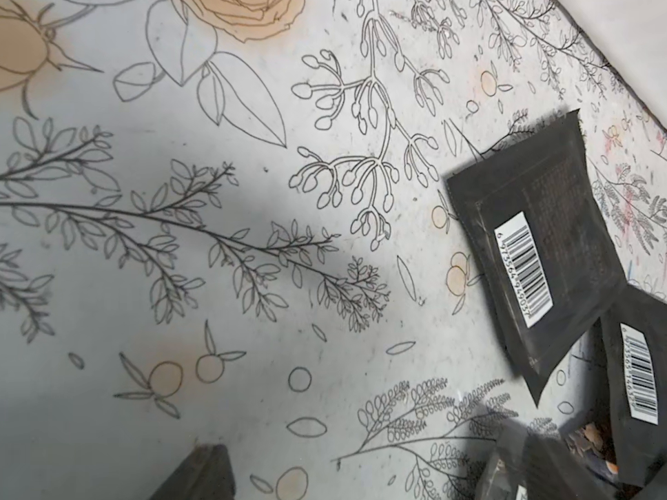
Q1. After spinning the image a full circle, would the big barcode sachet at pixel <524, 202> lie right or left of centre?
A1. right

Q2. If you push the big barcode sachet at pixel <524, 202> sideways from its right side, as seen from the camera, does it move toward the gripper or away from the gripper?
A2. toward the gripper

Q3. Pushing the black tea bag at pixel <666, 423> from its right side in the image, would it travel toward the edge or the middle of the photo?
A3. the middle

